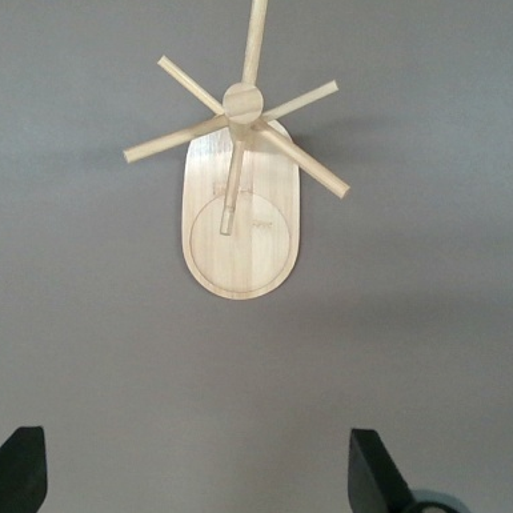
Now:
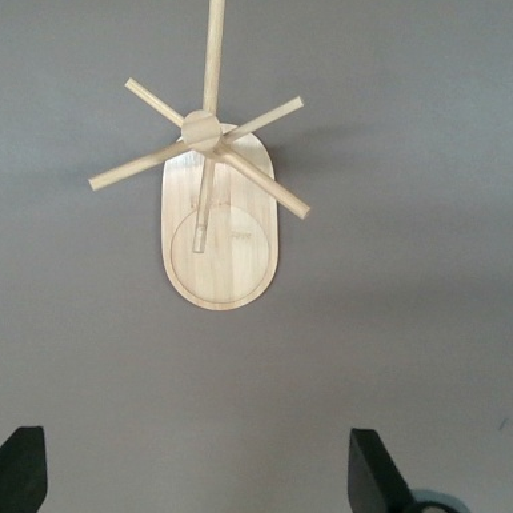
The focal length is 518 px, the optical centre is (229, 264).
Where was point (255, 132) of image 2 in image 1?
[281, 119]
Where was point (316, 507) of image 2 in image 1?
[325, 503]
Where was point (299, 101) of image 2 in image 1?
[334, 85]
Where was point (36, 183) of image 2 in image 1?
[57, 163]
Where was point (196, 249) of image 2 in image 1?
[223, 232]
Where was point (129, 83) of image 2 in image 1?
[162, 61]
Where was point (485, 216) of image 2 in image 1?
[508, 215]
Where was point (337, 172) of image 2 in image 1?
[361, 164]
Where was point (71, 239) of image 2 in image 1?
[90, 221]
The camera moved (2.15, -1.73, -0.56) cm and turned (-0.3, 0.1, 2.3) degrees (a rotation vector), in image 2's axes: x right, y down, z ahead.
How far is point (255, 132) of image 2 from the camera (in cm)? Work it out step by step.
In image 1: (281, 119)
Lens distortion: small
Corrected for the turn = (281, 119) rotated by (0.3, -0.1, -2.3) degrees = (274, 114)
Shift in x = 274 − 255 = 19 px
Pixels from centre = 274 − 229 = 45 px
Depth = (focal length × move right − pixels from centre × move ahead) ÷ shift = (518 × 2.15 − 45 × (-0.56)) ÷ 19 = (1113.7 − (-25.2)) ÷ 19 = 1138.9 ÷ 19 = 59.9 cm
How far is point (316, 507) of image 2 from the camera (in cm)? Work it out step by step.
In image 1: (325, 503)
Lens distortion: small
Corrected for the turn = (325, 503) rotated by (0.3, -0.1, -2.3) degrees = (333, 496)
Shift in x = 333 − 316 = 17 px
Pixels from centre = 333 − 229 = 104 px
Depth = (focal length × move right − pixels from centre × move ahead) ÷ shift = (518 × 2.15 − 104 × (-0.56)) ÷ 17 = (1113.7 − (-58.24)) ÷ 17 = 1171.94 ÷ 17 = 68.9 cm
